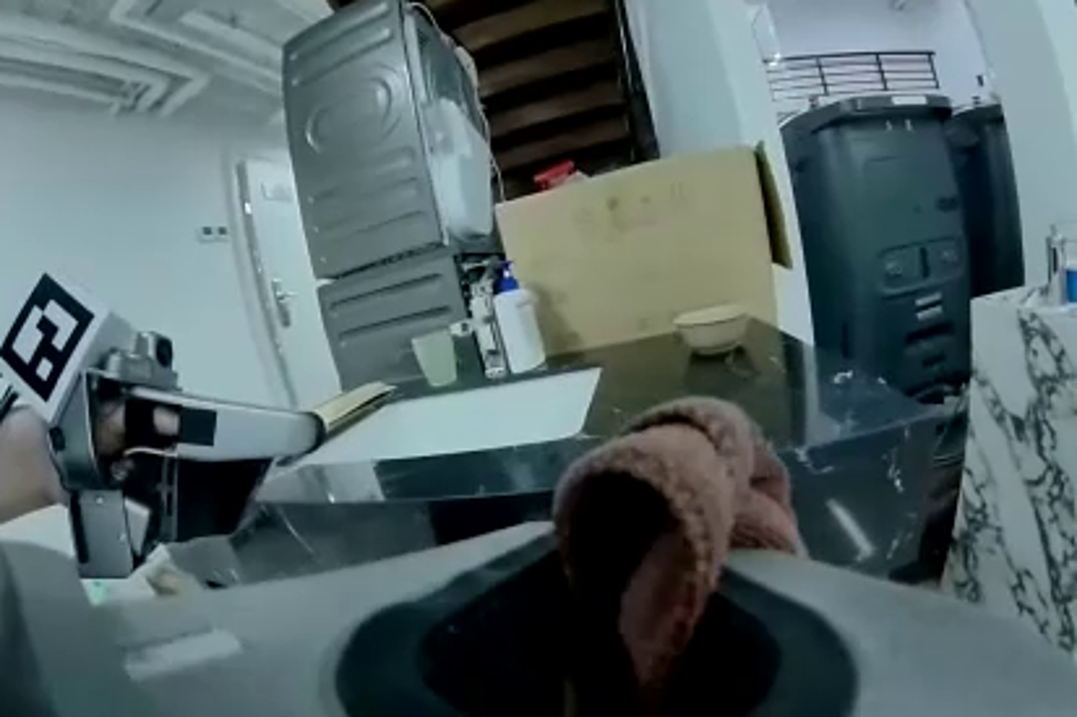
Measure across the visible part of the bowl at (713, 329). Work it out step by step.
Physical size ~ 9.2 cm
Edges: (679, 331), (744, 331)
Size in pixels = 744 - 679 = 65 px
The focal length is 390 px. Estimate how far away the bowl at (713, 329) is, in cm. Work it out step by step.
Distance = focal length * physical size / size in pixels = 390 * 9.2 / 65 = 55.2 cm
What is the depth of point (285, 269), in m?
2.37
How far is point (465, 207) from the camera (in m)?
1.07
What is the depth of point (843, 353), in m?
1.07
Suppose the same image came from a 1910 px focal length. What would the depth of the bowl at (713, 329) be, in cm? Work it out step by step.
Distance = focal length * physical size / size in pixels = 1910 * 9.2 / 65 = 270.3 cm
